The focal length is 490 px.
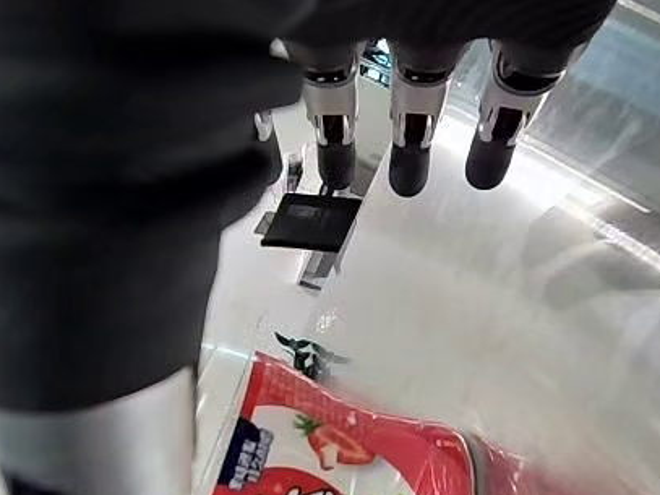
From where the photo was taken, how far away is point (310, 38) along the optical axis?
8.9cm

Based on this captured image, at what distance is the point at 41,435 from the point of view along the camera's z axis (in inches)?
2.43

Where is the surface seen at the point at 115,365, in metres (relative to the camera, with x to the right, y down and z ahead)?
(-0.027, 0.015, 0.061)

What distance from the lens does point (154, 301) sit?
0.060 meters

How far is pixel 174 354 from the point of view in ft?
0.213

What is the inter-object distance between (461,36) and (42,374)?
0.269ft

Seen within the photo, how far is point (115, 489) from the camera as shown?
6.6 centimetres

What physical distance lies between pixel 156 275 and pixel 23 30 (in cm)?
2.7

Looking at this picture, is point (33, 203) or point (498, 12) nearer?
point (33, 203)

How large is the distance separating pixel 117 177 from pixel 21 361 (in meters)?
0.026

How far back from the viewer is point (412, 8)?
0.080 m

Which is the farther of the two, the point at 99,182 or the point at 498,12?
the point at 498,12

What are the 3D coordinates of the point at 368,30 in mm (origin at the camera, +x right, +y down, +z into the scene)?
(7, -37, 85)

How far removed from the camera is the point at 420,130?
173 millimetres

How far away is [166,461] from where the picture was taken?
70 mm

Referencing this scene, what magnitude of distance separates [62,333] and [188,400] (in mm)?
22

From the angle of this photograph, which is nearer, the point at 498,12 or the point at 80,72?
the point at 80,72

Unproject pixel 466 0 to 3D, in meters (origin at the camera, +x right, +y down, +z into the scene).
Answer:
(0.021, -0.039, 0.078)

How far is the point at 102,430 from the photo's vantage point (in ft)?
0.207
